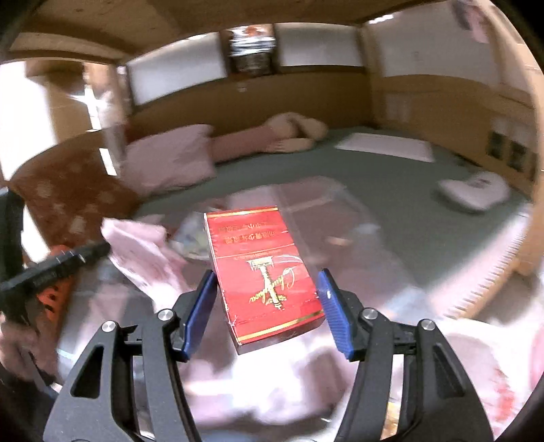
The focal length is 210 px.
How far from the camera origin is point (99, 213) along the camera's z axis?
1.879 feet

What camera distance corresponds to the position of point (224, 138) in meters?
1.102

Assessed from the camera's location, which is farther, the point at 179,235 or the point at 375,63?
the point at 375,63

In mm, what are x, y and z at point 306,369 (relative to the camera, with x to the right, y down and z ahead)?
(51, 206, 235)

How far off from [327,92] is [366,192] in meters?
1.140

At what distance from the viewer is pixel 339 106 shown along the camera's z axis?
1.379 meters

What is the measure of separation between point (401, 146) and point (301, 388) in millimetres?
1183

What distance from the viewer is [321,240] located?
1.492ft

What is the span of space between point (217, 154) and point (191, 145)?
0.149 m

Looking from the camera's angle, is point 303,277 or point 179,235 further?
point 179,235

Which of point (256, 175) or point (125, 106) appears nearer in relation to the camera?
point (256, 175)

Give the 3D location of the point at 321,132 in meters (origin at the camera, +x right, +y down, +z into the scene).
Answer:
(0.310, -0.522, 1.137)

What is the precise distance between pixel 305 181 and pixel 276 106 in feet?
3.040

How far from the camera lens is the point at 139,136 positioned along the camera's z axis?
1.245 m

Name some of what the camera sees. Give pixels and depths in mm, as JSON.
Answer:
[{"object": "red box", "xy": [262, 269], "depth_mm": 129}]

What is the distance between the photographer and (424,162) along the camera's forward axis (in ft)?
2.454

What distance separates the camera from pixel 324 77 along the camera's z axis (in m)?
1.254

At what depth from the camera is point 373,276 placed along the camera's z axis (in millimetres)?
345
